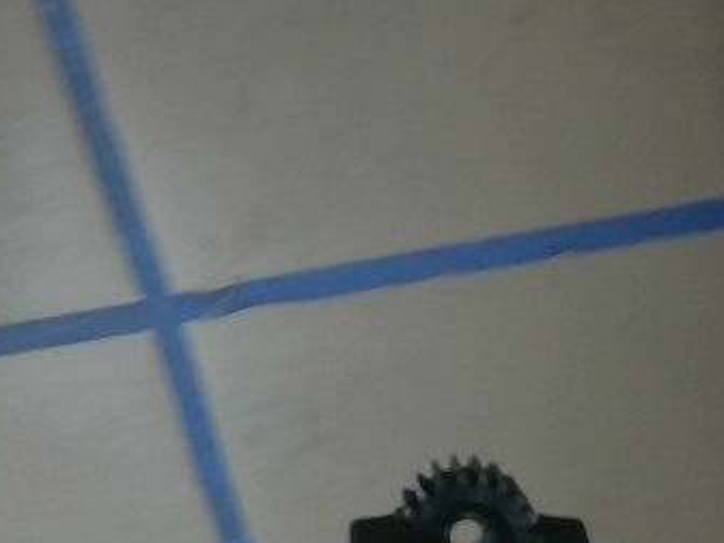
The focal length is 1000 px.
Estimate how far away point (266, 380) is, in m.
0.312
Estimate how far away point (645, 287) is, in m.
0.295
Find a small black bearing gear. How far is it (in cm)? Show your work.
Location: (466, 518)
Opposite edges: (404, 535), (533, 535)
Size in the image = 533 - 404 = 129 px
Physical size ≈ 2.0 cm
Depth = focal length × physical size / size in the image = 1000 × 2.0 / 129 = 15.5 cm
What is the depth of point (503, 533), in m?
0.157
